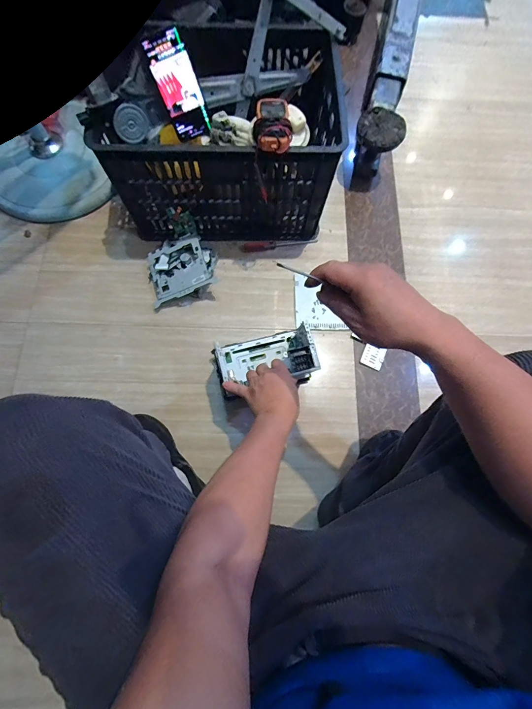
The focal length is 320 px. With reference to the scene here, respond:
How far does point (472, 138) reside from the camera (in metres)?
1.003

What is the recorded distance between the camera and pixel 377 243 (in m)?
0.883

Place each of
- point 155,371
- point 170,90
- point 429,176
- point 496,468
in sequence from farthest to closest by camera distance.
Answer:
point 429,176
point 155,371
point 170,90
point 496,468

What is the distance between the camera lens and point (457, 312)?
84.6cm

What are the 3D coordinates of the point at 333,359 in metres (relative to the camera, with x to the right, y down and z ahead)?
(0.164, 0.011, 0.782)

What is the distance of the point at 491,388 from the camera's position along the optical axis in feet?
0.940

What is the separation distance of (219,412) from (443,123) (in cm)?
115.7

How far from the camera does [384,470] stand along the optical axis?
0.535 m

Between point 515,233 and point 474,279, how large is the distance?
211 mm

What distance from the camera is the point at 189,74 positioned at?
0.600 meters

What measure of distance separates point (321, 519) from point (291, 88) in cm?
97.4

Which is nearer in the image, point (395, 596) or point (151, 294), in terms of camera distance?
point (395, 596)

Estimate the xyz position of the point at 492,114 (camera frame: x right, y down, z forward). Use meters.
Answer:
(0.726, -0.767, 1.025)

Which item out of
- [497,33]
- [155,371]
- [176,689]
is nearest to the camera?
[176,689]

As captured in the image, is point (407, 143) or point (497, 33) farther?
point (497, 33)

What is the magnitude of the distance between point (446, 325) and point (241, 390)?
34.0 cm

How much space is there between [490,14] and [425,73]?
392mm

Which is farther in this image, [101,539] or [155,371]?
[155,371]

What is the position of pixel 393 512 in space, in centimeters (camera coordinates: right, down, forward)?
(14.7, 18.3, 37.0)

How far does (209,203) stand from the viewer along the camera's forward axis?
748mm

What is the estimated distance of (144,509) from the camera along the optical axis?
302mm

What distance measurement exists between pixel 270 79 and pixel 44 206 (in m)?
0.666

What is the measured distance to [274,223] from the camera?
0.828 metres
